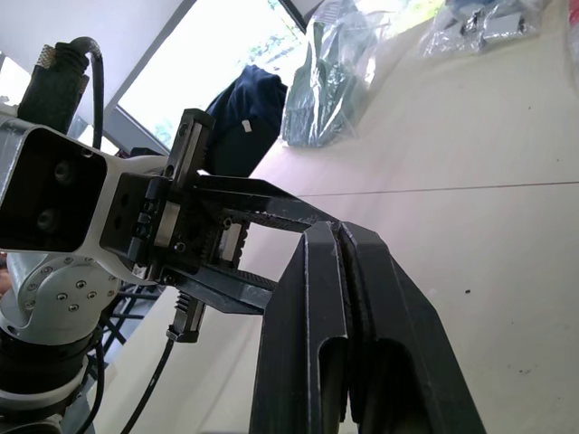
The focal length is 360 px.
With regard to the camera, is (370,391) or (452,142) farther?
(452,142)

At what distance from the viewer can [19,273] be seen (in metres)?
0.183

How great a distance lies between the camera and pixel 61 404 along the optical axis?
23.0 centimetres

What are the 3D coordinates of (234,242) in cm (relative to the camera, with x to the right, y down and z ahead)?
(-2.3, 1.3, 16.7)

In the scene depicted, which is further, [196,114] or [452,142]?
[452,142]

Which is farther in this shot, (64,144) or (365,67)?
(365,67)

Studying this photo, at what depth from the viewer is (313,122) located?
1.691 feet

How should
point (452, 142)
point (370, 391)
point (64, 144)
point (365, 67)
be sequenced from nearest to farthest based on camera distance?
point (370, 391)
point (64, 144)
point (452, 142)
point (365, 67)

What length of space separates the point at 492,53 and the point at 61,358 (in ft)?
1.517

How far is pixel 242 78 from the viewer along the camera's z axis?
0.963 meters

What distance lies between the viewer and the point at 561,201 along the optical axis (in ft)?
0.721

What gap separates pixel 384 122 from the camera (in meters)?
0.440

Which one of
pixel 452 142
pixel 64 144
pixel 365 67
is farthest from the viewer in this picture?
pixel 365 67

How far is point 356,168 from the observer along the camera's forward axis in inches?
16.60

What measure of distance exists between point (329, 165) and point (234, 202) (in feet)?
1.120

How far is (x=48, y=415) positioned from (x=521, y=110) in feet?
1.361

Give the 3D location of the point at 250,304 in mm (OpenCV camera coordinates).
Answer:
(-12, 30, 123)

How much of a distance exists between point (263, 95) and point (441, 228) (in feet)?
2.330

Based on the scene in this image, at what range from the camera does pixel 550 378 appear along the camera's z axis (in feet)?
0.549

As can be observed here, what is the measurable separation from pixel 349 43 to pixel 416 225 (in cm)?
32.3

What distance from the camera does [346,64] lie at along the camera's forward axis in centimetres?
49.6

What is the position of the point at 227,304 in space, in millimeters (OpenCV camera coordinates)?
(-21, 32, 130)

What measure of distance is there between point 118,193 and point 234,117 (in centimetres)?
84.4
